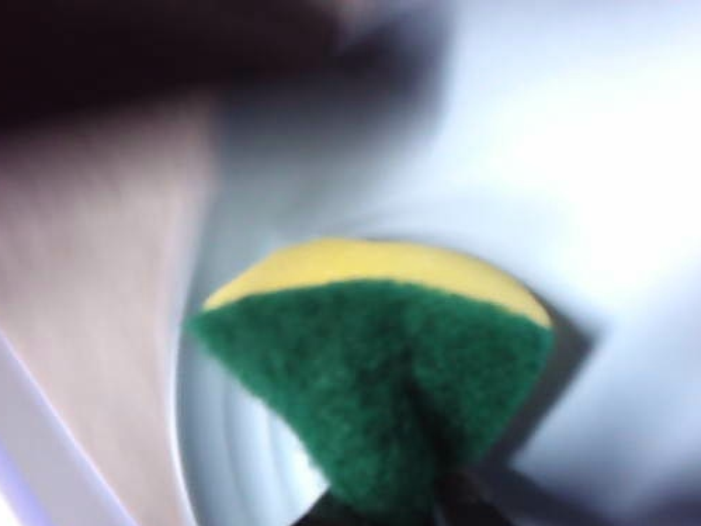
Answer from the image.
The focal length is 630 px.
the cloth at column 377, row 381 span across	5 cm.
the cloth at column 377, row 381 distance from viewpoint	10 cm.
